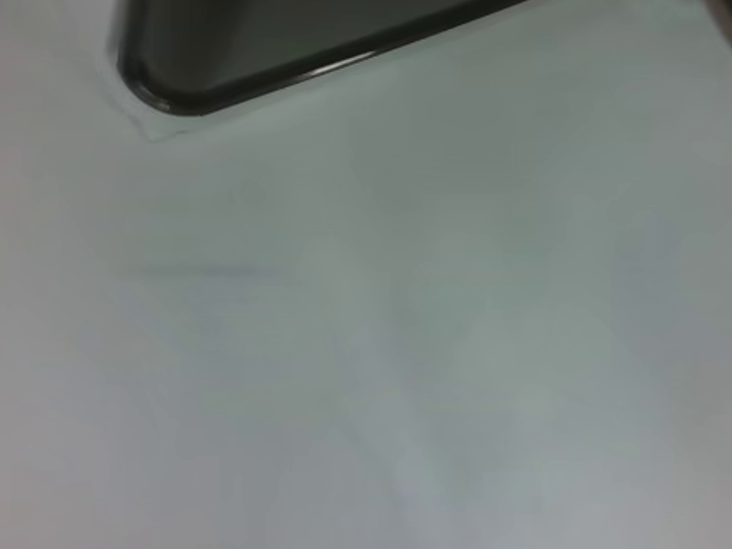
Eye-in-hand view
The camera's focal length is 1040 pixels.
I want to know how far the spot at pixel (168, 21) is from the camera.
The depth is 8.4 in.
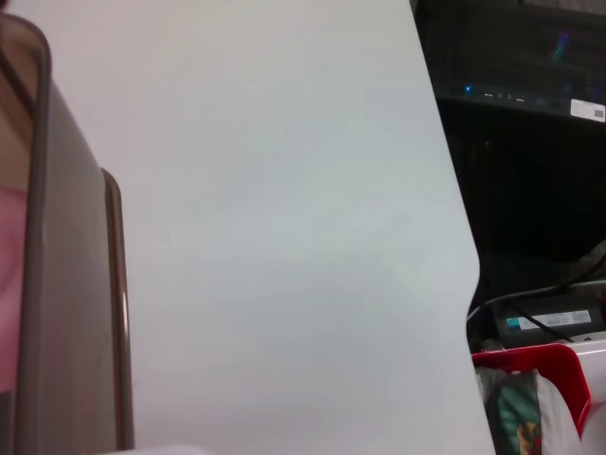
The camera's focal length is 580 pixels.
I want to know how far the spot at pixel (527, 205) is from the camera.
The depth is 46.0 in.
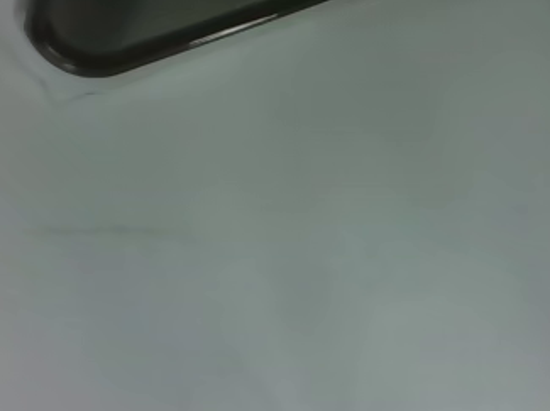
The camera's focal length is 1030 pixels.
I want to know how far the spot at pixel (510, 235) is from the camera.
The depth is 11.3 in.
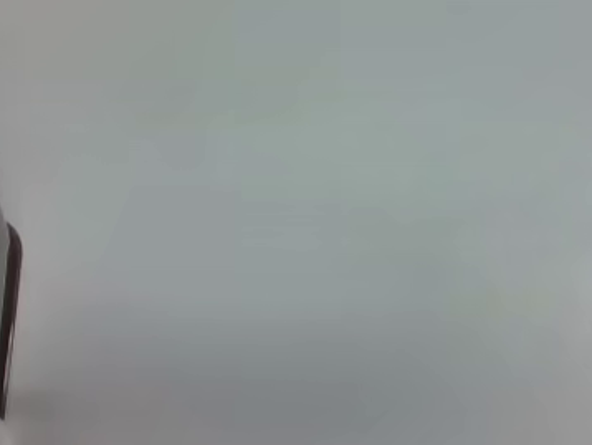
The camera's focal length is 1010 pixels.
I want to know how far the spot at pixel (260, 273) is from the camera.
The depth is 17.1 in.
